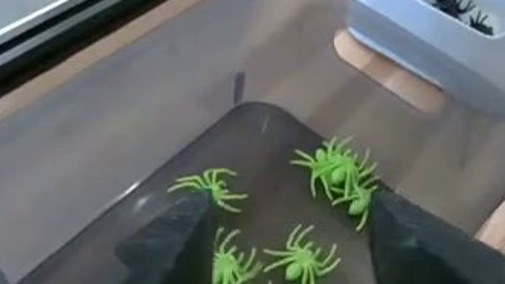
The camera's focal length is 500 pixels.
Which would a vertical shutter slit moving right-to-left across the frame expose last, the lime-green spider trinket at (x=237, y=267) or the spindly black plastic spider at (x=447, y=2)?
The lime-green spider trinket
If you crop this photo a little at a time from the top edge, which of the lime-green spider trinket at (x=237, y=267) or the spindly black plastic spider at (x=447, y=2) gets cut off first?
The spindly black plastic spider
To slide the lime-green spider trinket at (x=237, y=267) horizontally in the image until it touches the spindly black plastic spider at (x=447, y=2), which way does the lime-green spider trinket at (x=237, y=267) move, left or right?
Right
